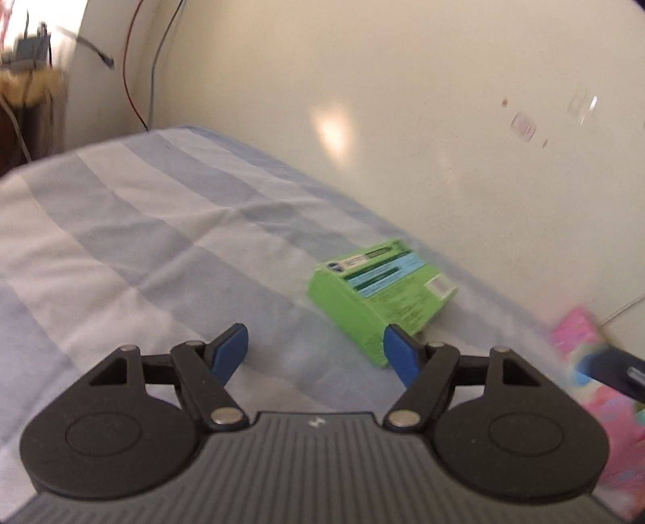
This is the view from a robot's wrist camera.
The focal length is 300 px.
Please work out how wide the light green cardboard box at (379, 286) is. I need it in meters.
0.072 meters
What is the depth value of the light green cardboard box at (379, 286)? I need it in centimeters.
19.5 centimeters
